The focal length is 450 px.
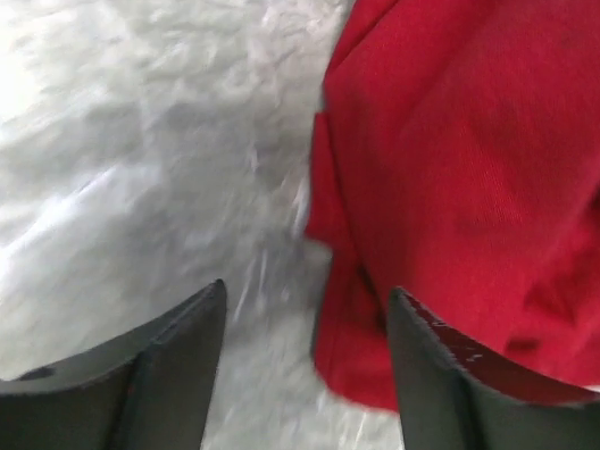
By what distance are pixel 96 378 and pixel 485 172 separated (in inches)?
4.62

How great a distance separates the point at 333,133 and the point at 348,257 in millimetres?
50

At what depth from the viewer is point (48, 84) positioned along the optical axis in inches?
5.20

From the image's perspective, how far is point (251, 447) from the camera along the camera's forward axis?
18.6 cm

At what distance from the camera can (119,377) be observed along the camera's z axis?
0.074 meters

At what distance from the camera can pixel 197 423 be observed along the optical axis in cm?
11.5

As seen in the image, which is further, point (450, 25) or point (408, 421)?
point (450, 25)

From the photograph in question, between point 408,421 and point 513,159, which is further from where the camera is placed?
point 513,159

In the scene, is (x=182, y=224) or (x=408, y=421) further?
(x=182, y=224)

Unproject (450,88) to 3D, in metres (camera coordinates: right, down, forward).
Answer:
(0.049, -0.044, 0.143)

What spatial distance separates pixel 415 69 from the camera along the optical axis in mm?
156

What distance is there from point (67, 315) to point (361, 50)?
0.439ft

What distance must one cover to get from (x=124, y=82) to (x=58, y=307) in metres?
0.074

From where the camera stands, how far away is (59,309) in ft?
0.470

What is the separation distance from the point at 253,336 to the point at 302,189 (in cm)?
6.2

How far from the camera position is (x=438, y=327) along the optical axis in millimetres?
103

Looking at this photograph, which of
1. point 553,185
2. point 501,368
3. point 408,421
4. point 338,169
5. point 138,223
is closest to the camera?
point 501,368

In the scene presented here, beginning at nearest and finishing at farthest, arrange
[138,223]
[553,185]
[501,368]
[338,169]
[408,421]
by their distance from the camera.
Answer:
[501,368] → [408,421] → [553,185] → [138,223] → [338,169]

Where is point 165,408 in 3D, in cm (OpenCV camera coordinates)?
(-2.8, 3.8, 9.3)

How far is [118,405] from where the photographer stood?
72mm

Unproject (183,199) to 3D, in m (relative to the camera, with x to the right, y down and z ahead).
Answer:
(-0.040, -0.009, 0.156)

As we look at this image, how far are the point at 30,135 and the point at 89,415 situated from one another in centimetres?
9.9

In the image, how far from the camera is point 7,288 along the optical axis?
136mm
